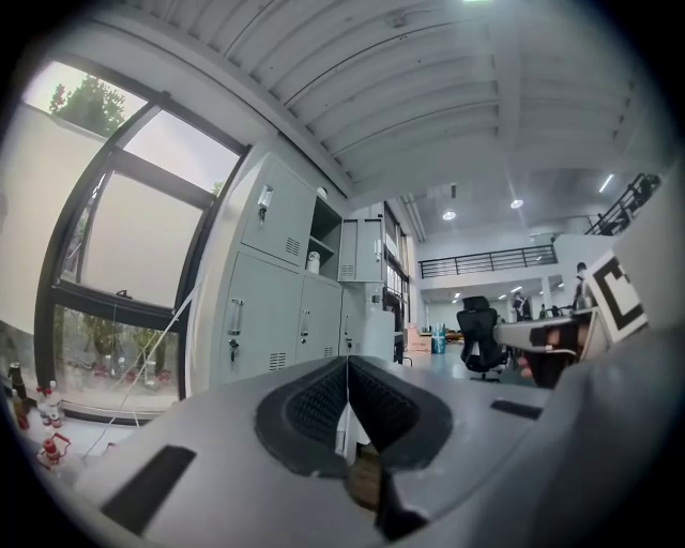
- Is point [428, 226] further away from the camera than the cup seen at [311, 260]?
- yep
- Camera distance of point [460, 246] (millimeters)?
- about 5495 mm
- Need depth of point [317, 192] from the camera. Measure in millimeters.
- about 815 mm
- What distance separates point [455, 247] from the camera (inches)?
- about 221.0 in
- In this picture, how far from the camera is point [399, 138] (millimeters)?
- about 1309 mm
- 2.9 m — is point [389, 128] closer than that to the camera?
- yep
